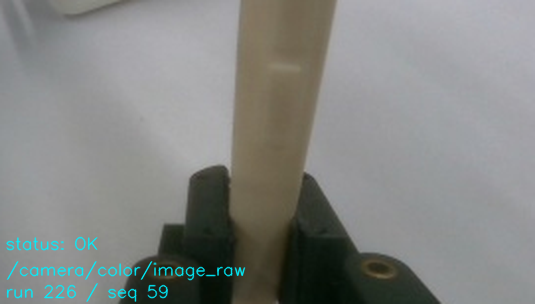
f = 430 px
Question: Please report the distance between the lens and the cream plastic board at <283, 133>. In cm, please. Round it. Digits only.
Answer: 7

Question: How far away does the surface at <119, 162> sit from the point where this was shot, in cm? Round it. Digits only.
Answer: 22

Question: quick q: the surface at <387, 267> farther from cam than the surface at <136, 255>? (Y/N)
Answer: N

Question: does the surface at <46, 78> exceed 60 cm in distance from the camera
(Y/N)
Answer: N

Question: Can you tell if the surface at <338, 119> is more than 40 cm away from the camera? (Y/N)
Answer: N

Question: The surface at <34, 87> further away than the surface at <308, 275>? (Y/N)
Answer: Y

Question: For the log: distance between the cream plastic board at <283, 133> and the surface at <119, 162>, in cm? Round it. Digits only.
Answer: 17

